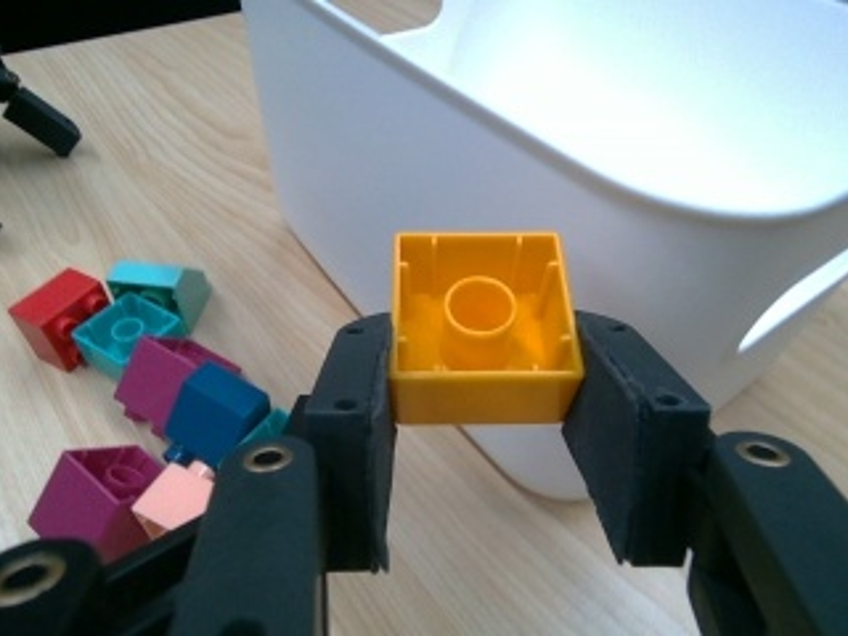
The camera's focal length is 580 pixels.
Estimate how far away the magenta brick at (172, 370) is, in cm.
23.1
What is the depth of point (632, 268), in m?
0.13
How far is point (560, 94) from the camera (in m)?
0.34
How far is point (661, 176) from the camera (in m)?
0.31
